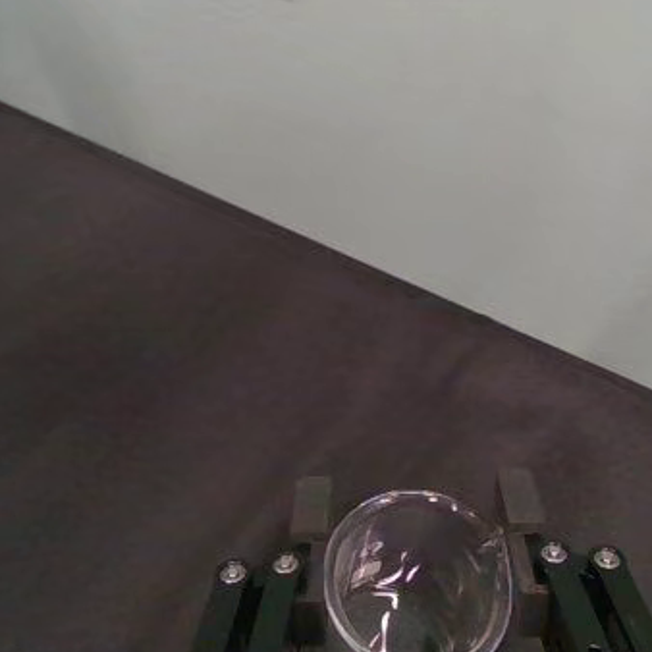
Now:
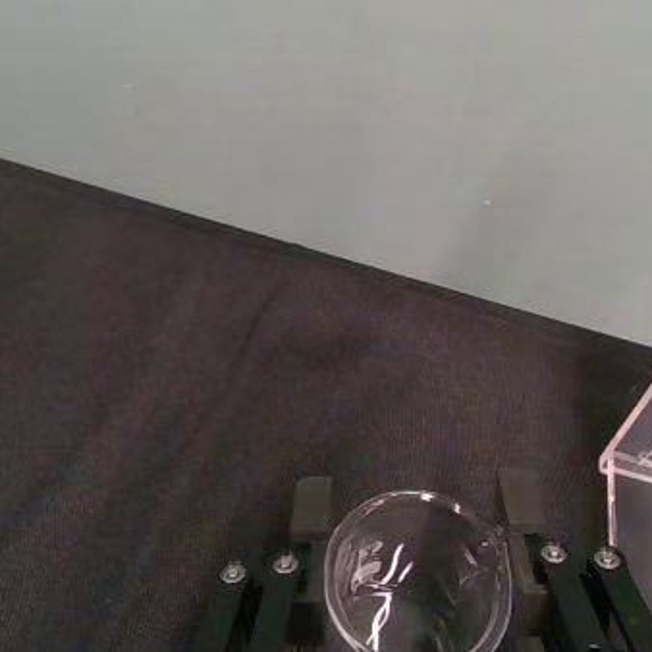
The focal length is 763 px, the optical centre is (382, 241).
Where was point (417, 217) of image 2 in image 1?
[576, 296]
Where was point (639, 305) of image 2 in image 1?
out of view
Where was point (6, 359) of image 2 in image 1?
[241, 385]
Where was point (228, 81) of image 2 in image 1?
[413, 151]
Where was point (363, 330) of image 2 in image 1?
[541, 404]
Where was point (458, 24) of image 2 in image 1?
[641, 120]
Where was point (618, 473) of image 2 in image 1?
out of view
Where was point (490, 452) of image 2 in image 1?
out of view
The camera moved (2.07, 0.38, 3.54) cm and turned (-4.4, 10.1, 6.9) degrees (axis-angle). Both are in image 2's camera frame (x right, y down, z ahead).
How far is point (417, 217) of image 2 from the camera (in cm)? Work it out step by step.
Same point in image 1: (576, 296)
Lens distortion: small
Corrected for the turn = (576, 296) rotated by (4.4, -10.1, -6.9) degrees = (439, 222)
Disparity in x = 439 - 417 = 22 px
Pixels from centre = 439 - 382 = 57 px
Depth = (focal length * move right - pixels from centre * move ahead) / disparity = (763 * 2.07 - 57 * 3.54) / 22 = (1579.41 - 201.78) / 22 = 1377.63 / 22 = 62.6 cm
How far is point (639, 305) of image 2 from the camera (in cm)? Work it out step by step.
Same point in image 1: out of view, so can't triangulate
Depth by eye ≈ 63.2 cm
